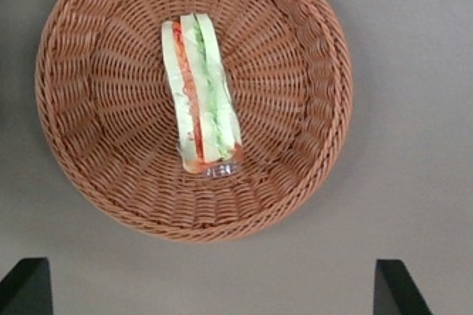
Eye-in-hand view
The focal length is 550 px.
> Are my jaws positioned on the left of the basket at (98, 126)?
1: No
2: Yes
1
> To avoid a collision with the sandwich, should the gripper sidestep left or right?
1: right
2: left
1
